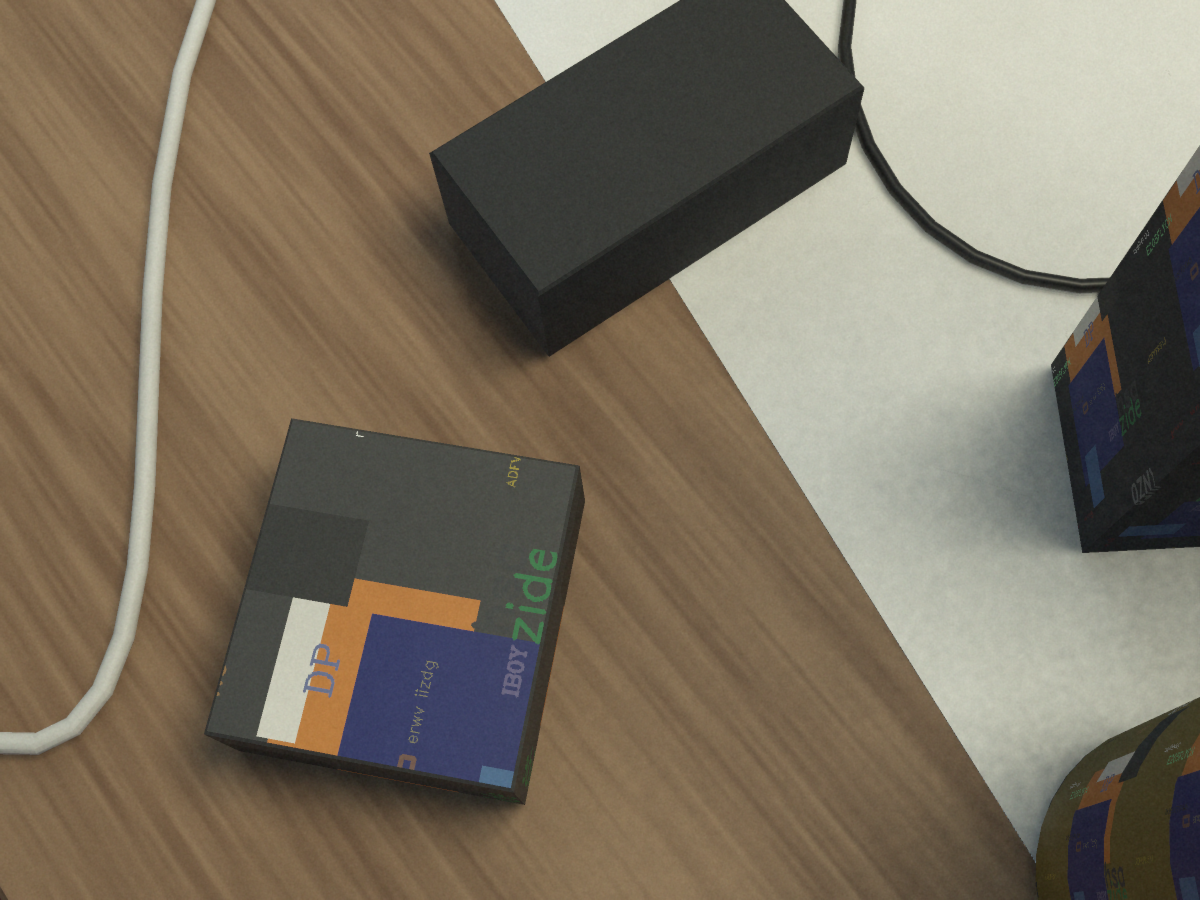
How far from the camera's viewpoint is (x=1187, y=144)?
39.8cm

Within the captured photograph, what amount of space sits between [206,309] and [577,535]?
12.6 cm

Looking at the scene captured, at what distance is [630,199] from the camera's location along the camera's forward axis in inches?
13.95

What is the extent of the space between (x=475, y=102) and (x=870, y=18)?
0.121m

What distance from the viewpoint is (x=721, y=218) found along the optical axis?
37.7cm

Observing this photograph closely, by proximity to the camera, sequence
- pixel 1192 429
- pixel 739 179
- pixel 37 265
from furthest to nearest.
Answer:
1. pixel 37 265
2. pixel 739 179
3. pixel 1192 429

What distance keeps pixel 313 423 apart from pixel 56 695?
98mm

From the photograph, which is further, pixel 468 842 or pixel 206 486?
pixel 206 486

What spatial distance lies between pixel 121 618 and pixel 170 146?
0.459 feet

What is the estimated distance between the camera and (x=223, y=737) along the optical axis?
1.057ft

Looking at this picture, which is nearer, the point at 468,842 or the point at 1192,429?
the point at 1192,429

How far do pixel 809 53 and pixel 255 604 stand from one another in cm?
20.0

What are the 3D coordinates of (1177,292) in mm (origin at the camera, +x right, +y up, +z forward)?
(119, 33, 288)

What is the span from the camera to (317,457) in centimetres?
34.4

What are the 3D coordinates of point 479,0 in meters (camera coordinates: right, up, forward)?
(-0.037, 0.137, 0.425)

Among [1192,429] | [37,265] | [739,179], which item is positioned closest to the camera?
[1192,429]

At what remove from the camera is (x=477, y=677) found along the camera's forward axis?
1.063 ft

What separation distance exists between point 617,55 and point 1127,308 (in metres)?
0.146

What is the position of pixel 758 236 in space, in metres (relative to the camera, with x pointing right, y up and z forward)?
(0.045, 0.060, 0.393)

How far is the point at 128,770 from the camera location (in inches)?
13.78

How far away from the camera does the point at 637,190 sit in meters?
0.355

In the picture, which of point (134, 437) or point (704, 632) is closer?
point (704, 632)

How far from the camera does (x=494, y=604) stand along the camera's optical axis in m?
0.330
